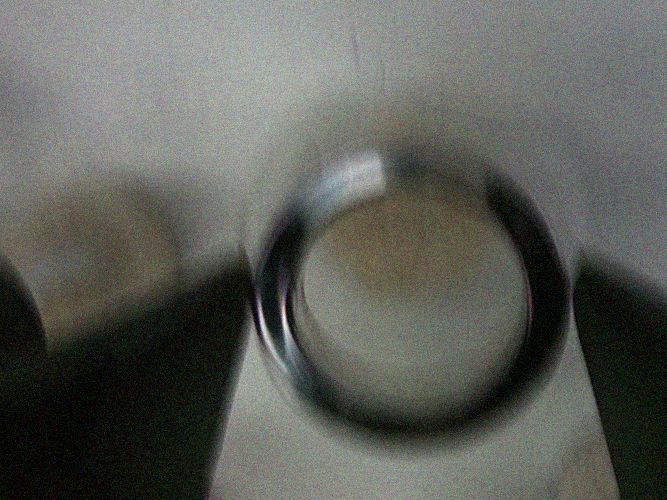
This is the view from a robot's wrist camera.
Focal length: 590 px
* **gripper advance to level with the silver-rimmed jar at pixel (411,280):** 4.0 centimetres.
